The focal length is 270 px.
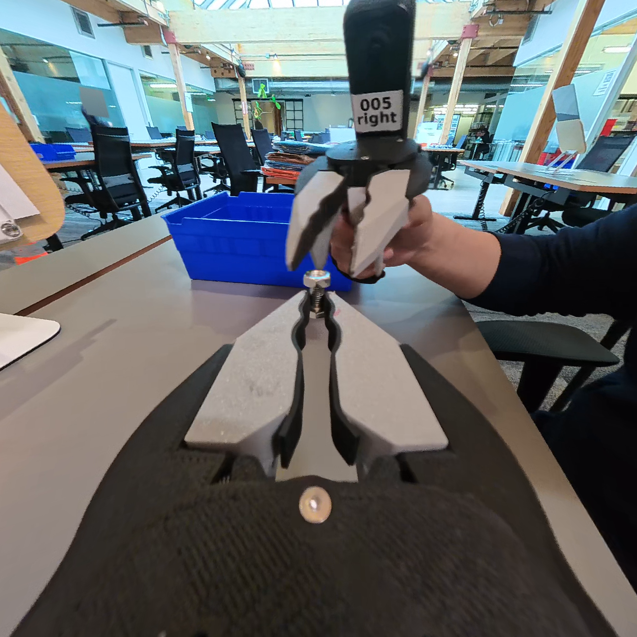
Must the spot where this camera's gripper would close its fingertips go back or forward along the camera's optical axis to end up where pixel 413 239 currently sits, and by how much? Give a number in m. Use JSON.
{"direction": "forward", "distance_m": 0.110}

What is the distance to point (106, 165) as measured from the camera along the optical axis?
232.4cm

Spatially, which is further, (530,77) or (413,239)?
(530,77)

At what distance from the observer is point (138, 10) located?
4975 mm

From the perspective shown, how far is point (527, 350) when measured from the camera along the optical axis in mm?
408

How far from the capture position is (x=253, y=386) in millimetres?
79

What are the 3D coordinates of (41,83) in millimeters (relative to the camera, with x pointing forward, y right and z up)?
(4457, -4622, 3914)

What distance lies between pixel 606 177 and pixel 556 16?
16.168 feet

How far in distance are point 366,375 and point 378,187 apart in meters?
0.143

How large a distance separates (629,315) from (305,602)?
457 mm

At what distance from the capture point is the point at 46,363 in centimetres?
27.7

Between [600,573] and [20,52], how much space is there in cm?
799.1

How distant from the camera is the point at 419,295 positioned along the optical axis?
0.409m

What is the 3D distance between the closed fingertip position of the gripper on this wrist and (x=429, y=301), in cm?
29.1

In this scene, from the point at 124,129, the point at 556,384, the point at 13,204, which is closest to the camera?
the point at 13,204

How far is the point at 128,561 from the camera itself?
0.141ft

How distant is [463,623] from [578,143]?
2.896 meters

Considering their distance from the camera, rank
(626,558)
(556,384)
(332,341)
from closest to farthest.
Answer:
(332,341), (626,558), (556,384)

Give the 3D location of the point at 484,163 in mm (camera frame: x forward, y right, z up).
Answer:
(3073, 1906, 1787)

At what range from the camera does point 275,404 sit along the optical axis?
0.073 metres

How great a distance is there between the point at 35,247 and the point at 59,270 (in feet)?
4.808

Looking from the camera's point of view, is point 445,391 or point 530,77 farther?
point 530,77

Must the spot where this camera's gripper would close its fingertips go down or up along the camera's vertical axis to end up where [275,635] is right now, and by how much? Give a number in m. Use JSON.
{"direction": "down", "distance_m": 0.058}

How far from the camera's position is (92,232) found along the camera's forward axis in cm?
278.2

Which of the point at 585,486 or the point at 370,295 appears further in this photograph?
the point at 370,295

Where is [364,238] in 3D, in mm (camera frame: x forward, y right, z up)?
(147, 25, 44)

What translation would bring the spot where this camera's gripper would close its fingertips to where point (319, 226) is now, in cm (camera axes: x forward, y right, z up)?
(2.6, 0.1, 4.7)
